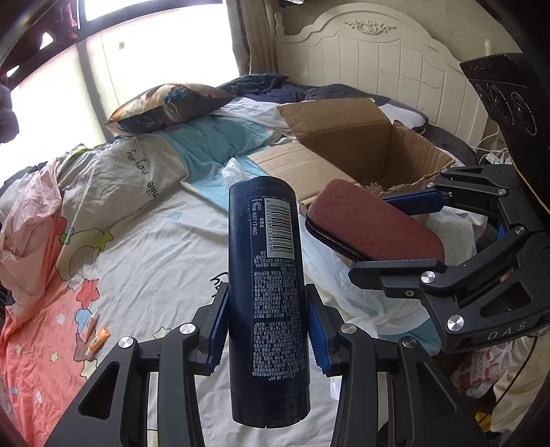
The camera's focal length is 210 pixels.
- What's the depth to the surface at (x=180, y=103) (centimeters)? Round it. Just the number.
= 49
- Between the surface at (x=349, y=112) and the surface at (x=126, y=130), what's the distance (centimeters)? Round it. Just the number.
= 57
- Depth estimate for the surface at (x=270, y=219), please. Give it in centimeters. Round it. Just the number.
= 10
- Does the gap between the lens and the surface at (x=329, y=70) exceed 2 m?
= No
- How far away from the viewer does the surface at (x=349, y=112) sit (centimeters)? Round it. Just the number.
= 33
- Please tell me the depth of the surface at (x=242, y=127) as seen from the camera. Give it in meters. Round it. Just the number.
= 0.60
